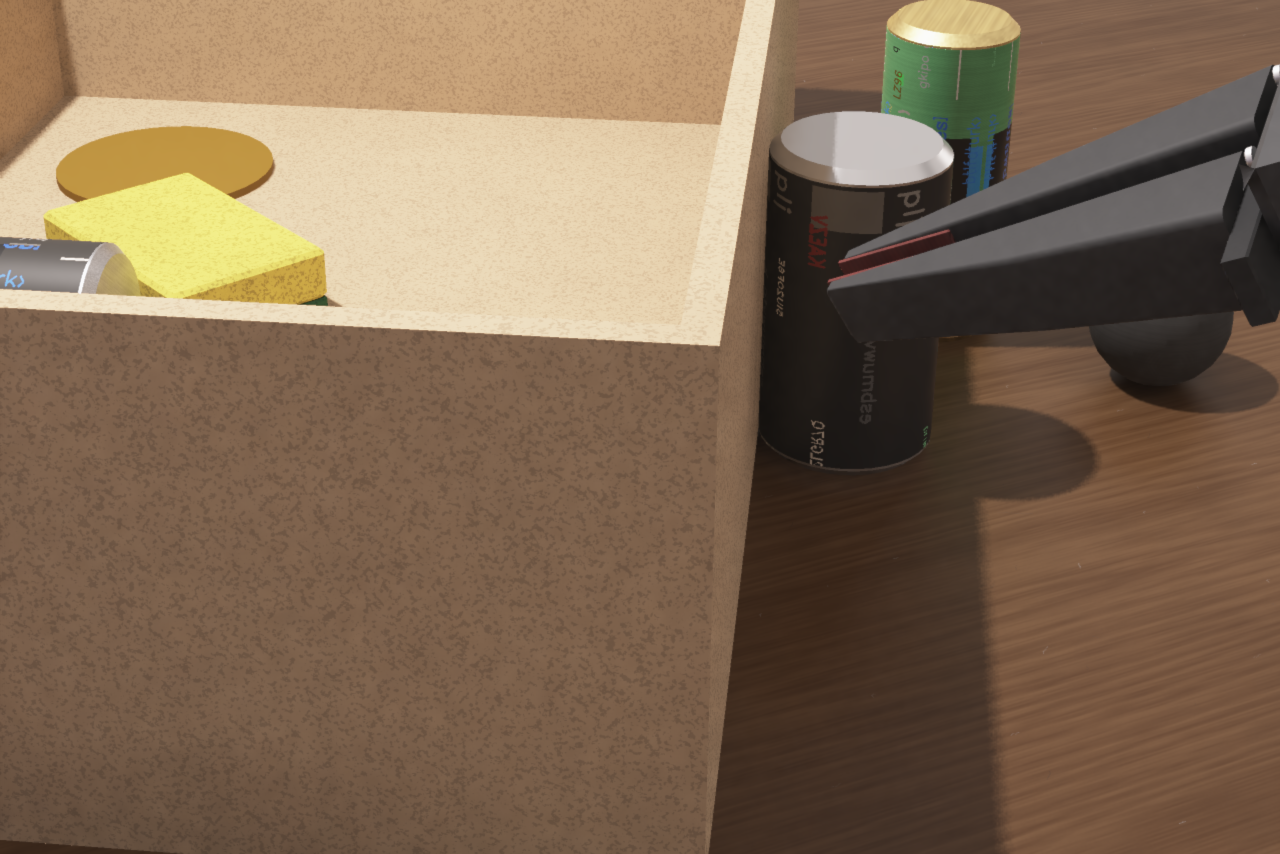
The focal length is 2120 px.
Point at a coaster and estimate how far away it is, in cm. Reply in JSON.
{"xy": [163, 158], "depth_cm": 104.8}
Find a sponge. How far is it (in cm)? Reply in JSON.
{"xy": [197, 244], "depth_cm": 89.7}
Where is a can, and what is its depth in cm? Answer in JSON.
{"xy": [804, 338], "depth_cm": 76.8}
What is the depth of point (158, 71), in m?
1.124
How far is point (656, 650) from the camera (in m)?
0.552
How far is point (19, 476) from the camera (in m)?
0.547
